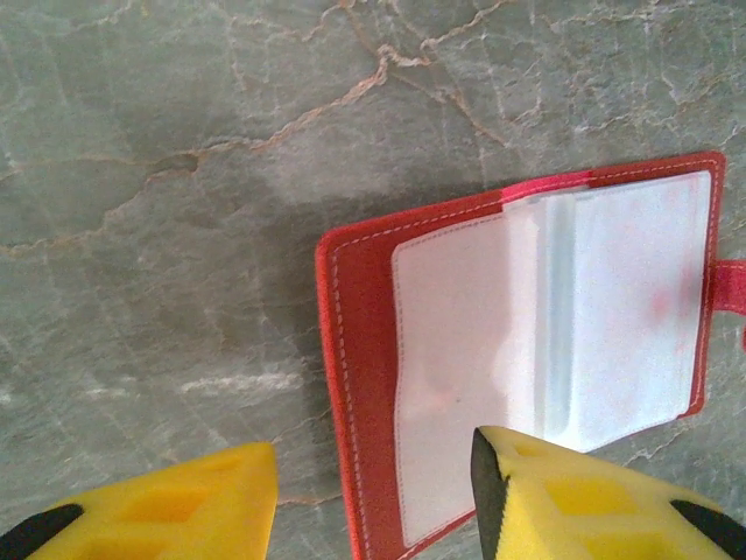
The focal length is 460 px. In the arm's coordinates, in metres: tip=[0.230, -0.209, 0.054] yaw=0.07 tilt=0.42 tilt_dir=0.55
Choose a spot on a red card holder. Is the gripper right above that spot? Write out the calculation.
Red card holder: at (353, 253)
Where the gripper would land: (332, 387)
Gap right in the image ≈ 0.008 m
Gap up in the image ≈ 0.036 m
Image right, in the arm's axes = (cos(yaw), sin(yaw)) = (cos(0.07), sin(0.07)) = (0.998, 0.070)
Image up, in the arm's axes = (-sin(yaw), cos(yaw)) = (-0.070, 0.998)
Move = gap right × image right + gap up × image up = 0.008 × (0.998, 0.070) + 0.036 × (-0.070, 0.998) = (0.005, 0.036) m
Target = tip + move = (0.230, -0.209) + (0.005, 0.036) = (0.235, -0.173) m
Distance to move = √(0.005² + 0.036²) = 0.036 m
Lined up (within 0.02 m)? 0.036 ≥ 0.02, so no
